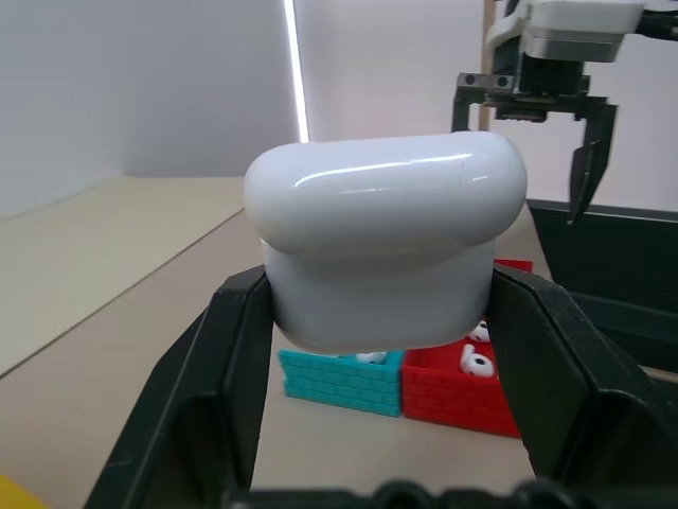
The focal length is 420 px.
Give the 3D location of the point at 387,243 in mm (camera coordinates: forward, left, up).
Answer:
(76, -9, 2)

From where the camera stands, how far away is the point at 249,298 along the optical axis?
8.0 centimetres

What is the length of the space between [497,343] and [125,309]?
1.143 feet

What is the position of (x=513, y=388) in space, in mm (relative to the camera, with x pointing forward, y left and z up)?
(81, -34, -26)

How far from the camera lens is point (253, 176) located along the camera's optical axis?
0.075 m

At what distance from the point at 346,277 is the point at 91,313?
0.346 m

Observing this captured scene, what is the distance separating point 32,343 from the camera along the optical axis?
0.319 meters

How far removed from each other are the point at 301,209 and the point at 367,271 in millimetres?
21

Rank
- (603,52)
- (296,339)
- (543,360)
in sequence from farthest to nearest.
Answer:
1. (603,52)
2. (296,339)
3. (543,360)

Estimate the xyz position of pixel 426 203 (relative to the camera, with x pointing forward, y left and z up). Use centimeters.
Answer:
(7.3, -1.5, 0.9)

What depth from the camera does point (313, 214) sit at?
73 mm

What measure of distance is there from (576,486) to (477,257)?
0.042 meters

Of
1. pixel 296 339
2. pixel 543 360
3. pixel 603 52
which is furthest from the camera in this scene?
pixel 603 52

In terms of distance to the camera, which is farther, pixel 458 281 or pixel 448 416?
pixel 448 416

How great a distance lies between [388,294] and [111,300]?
36.0 centimetres

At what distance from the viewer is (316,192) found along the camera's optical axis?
2.85 inches

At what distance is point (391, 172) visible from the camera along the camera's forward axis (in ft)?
0.240

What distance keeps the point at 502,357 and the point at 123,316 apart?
33.8 cm

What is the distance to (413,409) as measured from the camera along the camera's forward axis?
0.221 meters

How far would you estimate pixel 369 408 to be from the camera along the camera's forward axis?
9.02 inches

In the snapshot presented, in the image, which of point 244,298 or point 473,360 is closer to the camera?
point 244,298

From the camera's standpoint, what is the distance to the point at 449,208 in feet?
0.238

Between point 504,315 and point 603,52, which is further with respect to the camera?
point 603,52
